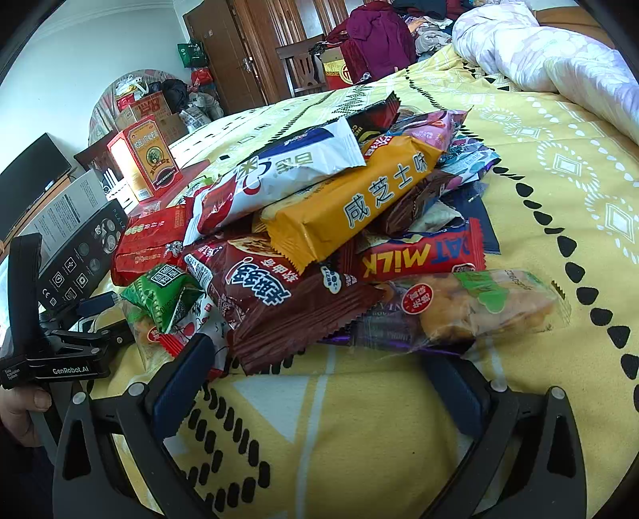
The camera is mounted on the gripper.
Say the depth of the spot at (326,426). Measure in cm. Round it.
7 centimetres
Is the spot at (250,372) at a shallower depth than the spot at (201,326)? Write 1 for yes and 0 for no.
1
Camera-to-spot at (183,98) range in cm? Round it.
161 centimetres
